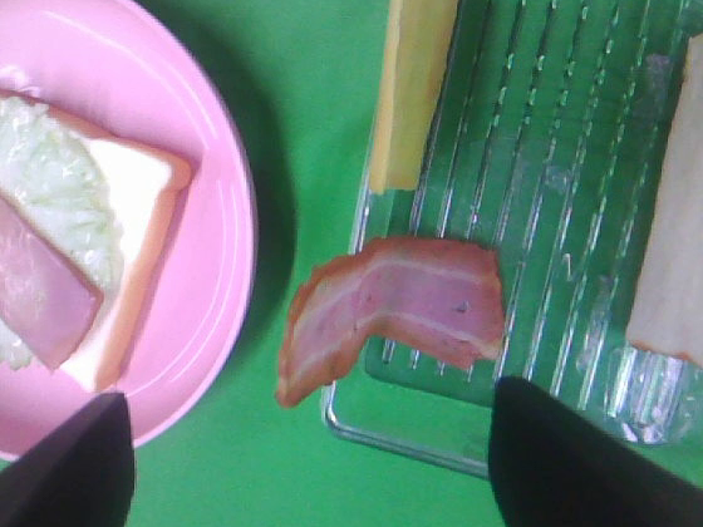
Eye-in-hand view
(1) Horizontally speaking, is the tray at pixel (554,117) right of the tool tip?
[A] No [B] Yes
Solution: B
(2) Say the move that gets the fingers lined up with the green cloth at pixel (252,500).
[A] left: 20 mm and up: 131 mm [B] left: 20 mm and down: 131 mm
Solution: B
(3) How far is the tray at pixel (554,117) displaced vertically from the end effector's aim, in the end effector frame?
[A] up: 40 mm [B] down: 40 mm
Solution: A
